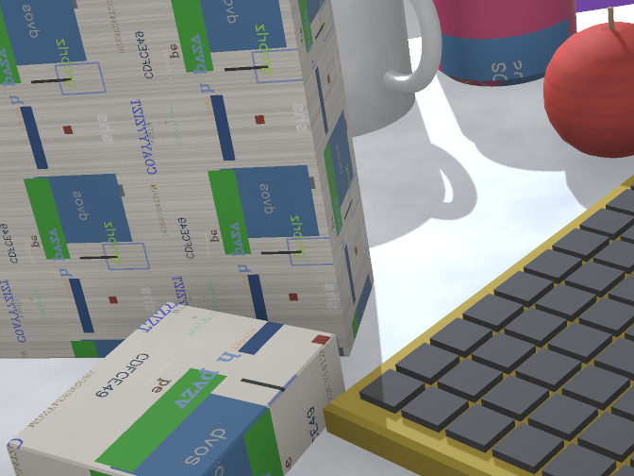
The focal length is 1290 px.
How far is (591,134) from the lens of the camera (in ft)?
1.904

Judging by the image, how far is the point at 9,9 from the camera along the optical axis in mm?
450

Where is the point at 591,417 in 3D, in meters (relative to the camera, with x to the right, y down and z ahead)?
(0.088, 0.058, 0.415)

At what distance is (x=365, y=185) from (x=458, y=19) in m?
0.122

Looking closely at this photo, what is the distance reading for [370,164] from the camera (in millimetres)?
639

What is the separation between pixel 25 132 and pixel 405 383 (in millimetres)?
165

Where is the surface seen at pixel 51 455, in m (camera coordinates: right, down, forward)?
(-0.085, 0.070, 0.417)

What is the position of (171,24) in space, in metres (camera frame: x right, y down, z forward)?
(-0.049, -0.073, 0.440)

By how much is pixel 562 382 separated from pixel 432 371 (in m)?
0.045

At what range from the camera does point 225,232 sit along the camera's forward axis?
0.477 m

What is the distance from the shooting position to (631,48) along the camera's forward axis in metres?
0.572

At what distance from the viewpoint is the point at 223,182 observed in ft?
1.531

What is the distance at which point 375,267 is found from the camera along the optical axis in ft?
1.806

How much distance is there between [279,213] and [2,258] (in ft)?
0.382

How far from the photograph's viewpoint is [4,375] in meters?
0.521

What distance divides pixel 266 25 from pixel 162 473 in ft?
0.494

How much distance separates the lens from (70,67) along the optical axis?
456 millimetres
